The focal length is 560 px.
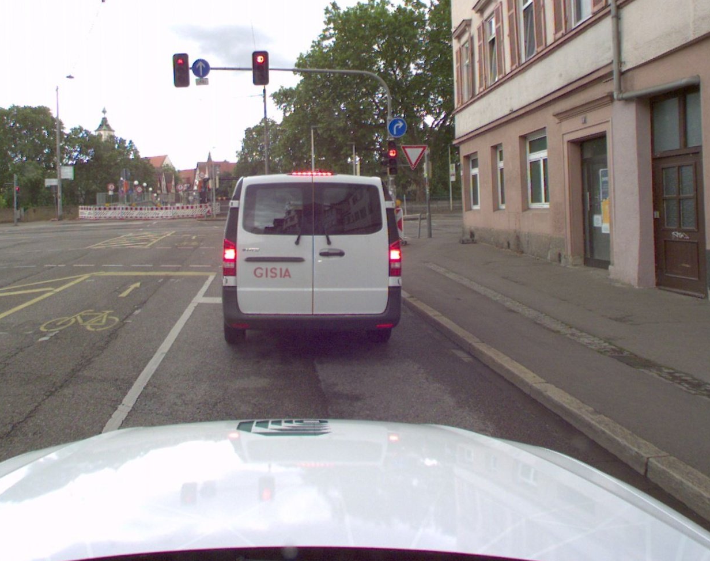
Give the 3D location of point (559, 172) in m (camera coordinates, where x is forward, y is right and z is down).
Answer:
(12.32, 4.19, -2.30)

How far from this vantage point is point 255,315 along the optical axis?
551 cm

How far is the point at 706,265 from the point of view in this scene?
28.1 feet

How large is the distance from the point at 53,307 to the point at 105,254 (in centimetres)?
727

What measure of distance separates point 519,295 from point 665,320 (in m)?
2.13

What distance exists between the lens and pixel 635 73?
9407mm

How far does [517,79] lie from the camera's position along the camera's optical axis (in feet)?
46.4

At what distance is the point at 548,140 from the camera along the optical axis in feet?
41.7

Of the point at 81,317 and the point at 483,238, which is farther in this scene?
the point at 483,238

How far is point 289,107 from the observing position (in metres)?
45.2

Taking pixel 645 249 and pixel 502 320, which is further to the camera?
pixel 645 249

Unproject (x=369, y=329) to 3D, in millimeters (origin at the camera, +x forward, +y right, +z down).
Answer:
(6523, 103, 519)

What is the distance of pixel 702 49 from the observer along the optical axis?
26.3 feet

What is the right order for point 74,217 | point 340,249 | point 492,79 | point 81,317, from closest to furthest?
point 340,249, point 81,317, point 492,79, point 74,217

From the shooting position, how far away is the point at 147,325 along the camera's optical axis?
6.93 metres

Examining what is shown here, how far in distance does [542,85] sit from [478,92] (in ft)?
14.8

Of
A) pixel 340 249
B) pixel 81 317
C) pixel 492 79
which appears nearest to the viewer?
pixel 340 249

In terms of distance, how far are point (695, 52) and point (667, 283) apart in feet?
11.4

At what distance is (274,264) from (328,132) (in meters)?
37.5

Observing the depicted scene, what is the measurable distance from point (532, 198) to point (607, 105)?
4363mm

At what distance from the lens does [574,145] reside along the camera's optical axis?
1181 centimetres

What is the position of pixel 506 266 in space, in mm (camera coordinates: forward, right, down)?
(12517, 3086, -350)

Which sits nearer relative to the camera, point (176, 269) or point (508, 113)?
point (176, 269)
